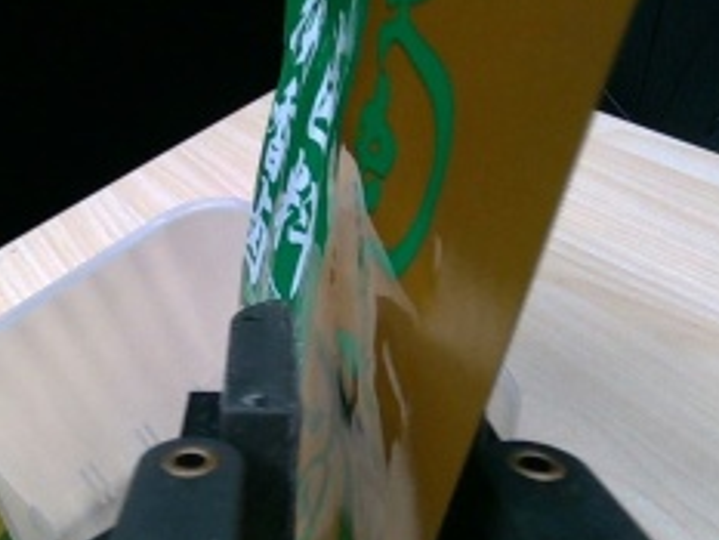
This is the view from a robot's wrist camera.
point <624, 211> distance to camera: 33 cm
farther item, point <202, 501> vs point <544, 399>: point <544, 399>
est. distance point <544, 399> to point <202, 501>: 22 cm
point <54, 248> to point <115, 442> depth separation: 12 cm
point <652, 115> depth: 130 cm
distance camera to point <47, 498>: 23 cm
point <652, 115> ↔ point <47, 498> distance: 129 cm
